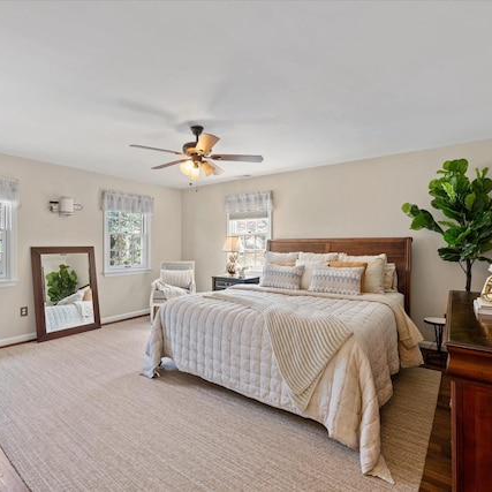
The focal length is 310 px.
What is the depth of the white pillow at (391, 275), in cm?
376.4
